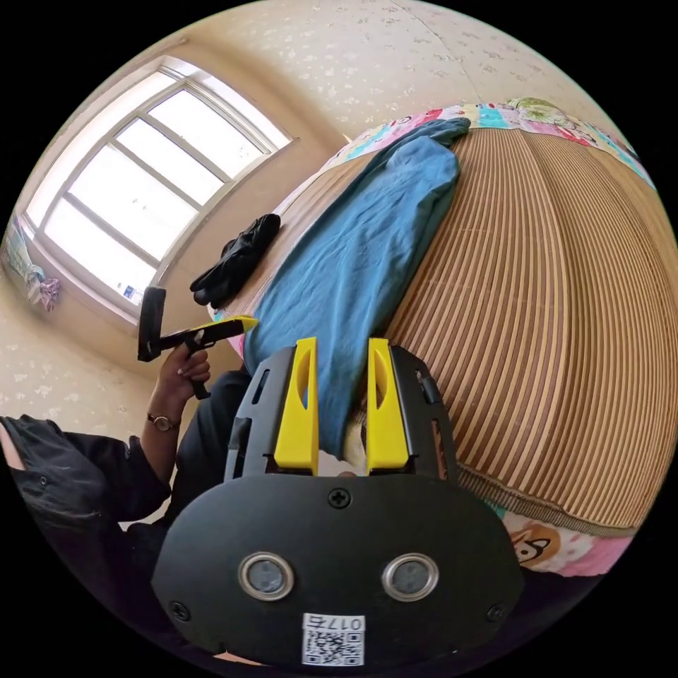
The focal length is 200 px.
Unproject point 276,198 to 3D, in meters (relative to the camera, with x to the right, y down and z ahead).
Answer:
(-0.469, -1.098, 1.193)

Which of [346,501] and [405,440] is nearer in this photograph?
[346,501]

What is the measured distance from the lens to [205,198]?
101.4cm

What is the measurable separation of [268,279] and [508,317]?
456 mm

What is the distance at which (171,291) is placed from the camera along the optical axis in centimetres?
99.7

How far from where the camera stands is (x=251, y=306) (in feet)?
1.363

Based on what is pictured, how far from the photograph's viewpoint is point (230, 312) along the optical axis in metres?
0.485

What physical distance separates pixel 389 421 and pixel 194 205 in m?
1.723

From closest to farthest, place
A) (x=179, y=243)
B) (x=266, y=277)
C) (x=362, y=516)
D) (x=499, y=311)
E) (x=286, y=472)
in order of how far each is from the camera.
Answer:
1. (x=362, y=516)
2. (x=286, y=472)
3. (x=499, y=311)
4. (x=266, y=277)
5. (x=179, y=243)

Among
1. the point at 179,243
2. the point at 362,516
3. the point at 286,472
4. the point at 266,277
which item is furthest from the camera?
the point at 179,243

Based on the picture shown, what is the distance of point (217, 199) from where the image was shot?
3.266 ft

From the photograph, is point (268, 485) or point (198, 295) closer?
point (268, 485)

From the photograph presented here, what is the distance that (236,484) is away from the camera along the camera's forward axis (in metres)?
0.045

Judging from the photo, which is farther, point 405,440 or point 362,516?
point 405,440

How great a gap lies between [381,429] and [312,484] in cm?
3.3

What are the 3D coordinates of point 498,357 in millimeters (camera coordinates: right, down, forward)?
(112, 7, 113)

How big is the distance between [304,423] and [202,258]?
4.810 feet

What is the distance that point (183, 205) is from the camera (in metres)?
0.939

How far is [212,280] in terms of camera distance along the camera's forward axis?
1.642 feet

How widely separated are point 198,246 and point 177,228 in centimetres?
28.3

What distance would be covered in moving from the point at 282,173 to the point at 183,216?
0.795m

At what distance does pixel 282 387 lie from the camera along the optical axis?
0.278 feet

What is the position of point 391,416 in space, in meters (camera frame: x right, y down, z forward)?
(0.020, 0.027, 0.074)
